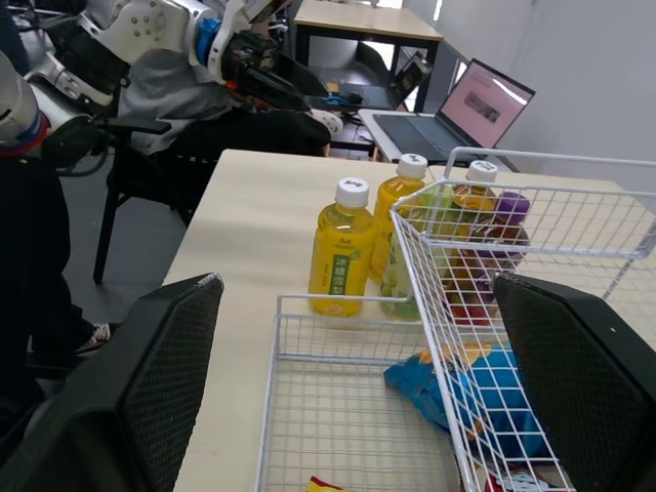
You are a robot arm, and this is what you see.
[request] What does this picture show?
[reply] A gripper's two dark jaws reach toward a white wire rack and several drink bottles on a pale table, with a robot arm, laptops and a seated person behind.
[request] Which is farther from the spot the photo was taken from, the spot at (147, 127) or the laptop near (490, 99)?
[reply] laptop near (490, 99)
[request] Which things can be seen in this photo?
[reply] Bottles, wire baskets, laptops, tables, a robot arm, a chair, blue packaging and gripper jaws.
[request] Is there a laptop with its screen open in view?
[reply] Yes, there is.
